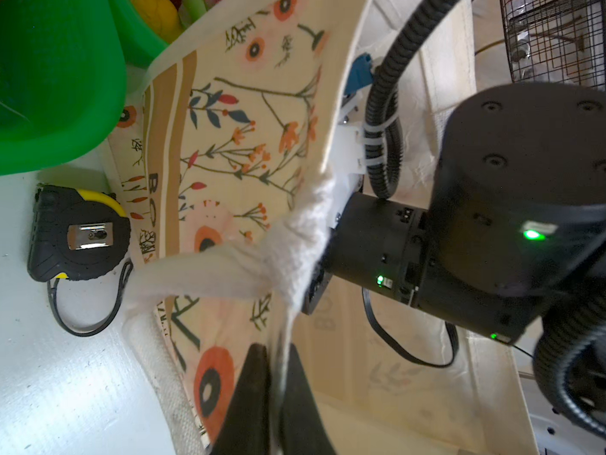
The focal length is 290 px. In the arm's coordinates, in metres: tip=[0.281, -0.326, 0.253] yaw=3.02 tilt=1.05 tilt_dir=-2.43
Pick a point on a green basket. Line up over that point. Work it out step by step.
Green basket: pixel (49, 32)
Going straight down, the gripper lands at: (57, 307)
Gap right in the picture ≈ -0.046 m
Gap up in the picture ≈ 0.187 m
Picture right, in the arm's axes = (cos(yaw), sin(yaw)) = (cos(3.02), sin(3.02)) = (-0.993, 0.121)
Picture up, in the arm's axes = (-sin(yaw), cos(yaw)) = (-0.121, -0.993)
Move = gap right · picture right + gap up · picture up = -0.046 · (-0.993, 0.121) + 0.187 · (-0.121, -0.993) = (0.023, -0.191) m
Target = tip + move = (0.281, -0.326) + (0.023, -0.191) = (0.304, -0.517) m
Distance to move = √(0.023² + (-0.191)²) = 0.192 m
Lined up before moving (within 0.02 m)? 0.192 ≥ 0.02, so no
